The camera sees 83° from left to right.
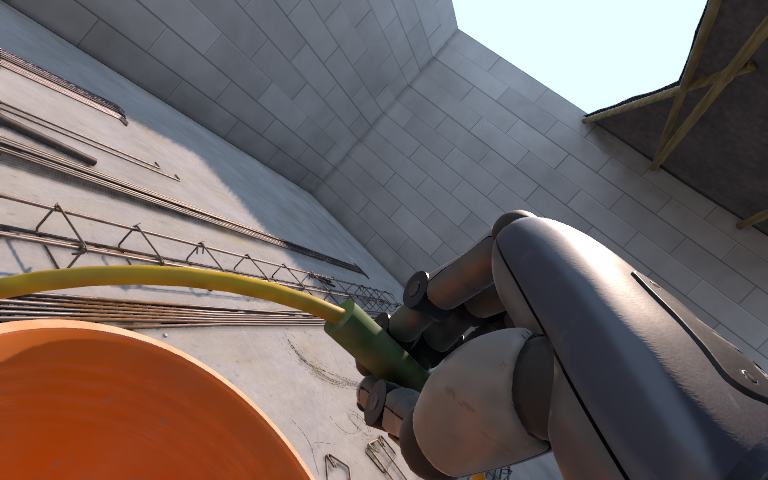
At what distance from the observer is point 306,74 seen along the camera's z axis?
357.9cm

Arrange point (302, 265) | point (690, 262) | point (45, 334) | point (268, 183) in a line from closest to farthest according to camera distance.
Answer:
1. point (45, 334)
2. point (302, 265)
3. point (268, 183)
4. point (690, 262)

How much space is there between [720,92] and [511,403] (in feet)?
10.704

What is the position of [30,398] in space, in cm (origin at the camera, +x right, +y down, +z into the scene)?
(-19.6, 8.8, 24.0)

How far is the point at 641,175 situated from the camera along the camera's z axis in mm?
3829

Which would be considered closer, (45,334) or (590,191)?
(45,334)

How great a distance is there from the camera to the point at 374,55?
4007mm

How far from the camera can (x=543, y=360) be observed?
0.091 meters

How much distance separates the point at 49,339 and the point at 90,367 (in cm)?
4.0

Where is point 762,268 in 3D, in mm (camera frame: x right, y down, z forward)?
(3005, 226, 3432)

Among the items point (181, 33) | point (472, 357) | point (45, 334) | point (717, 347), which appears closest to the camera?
point (717, 347)

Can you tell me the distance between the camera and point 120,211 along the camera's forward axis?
1.191 m

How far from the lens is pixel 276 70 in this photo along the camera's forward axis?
10.943 feet

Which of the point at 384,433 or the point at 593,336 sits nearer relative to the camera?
the point at 593,336

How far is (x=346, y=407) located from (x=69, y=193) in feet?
3.009

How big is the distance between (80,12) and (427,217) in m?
3.074

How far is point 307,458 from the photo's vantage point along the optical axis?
0.922 meters

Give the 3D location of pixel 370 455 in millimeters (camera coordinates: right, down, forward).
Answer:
(-35, 563, 1130)

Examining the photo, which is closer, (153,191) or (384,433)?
(384,433)

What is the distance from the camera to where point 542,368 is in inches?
3.54

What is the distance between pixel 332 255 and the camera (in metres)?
2.913

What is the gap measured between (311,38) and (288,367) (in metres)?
2.916

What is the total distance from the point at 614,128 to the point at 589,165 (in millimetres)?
369
